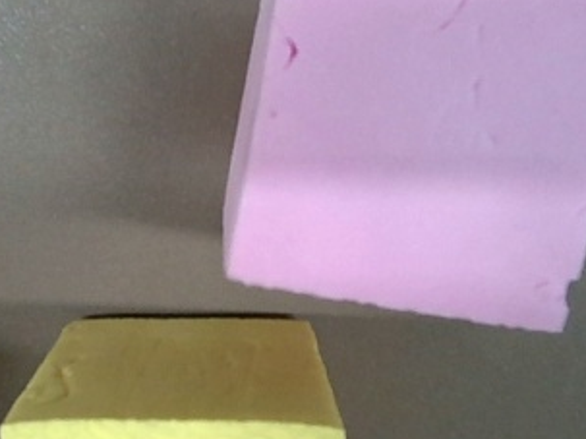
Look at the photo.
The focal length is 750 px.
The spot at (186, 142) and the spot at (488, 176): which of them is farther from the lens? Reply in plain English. The spot at (186, 142) is farther.
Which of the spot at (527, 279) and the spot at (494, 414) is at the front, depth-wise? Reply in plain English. The nearer one is the spot at (527, 279).
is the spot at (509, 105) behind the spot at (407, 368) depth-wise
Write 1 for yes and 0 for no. 0
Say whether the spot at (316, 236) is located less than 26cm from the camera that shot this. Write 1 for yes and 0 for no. 1
